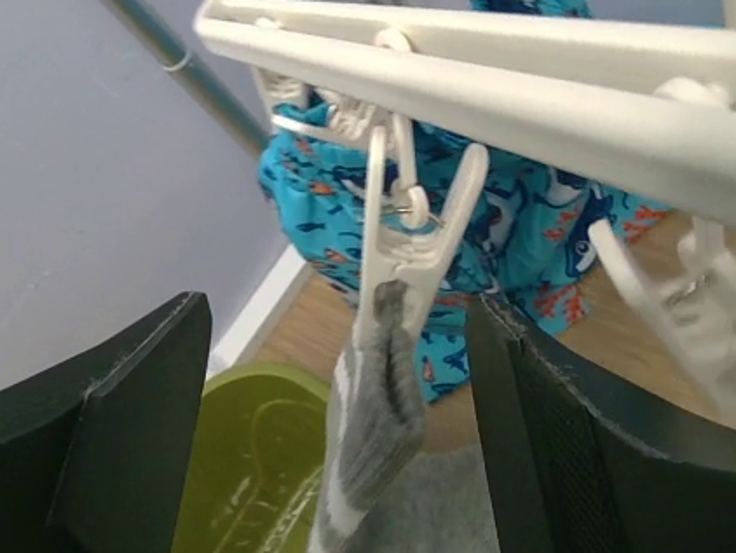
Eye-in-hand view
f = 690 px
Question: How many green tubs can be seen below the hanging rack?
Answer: Just one

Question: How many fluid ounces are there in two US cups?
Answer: There are 16 US fluid ounces in two US cups.

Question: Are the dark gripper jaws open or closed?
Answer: Open

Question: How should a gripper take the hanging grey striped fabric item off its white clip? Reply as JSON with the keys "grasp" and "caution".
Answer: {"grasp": "Hold the fabric gently just below the clip and support it while the clip is opened", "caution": "Do not yank it down, as that could stretch the fabric or break the clip"}

Question: Quick check: how far is the spot near (520, 217) from the spot near (372, 426)? A rough figure will do. Spell it out.
Answer: twenty-nine centimetres

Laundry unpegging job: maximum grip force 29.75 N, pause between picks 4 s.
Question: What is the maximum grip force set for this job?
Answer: 29.75 N

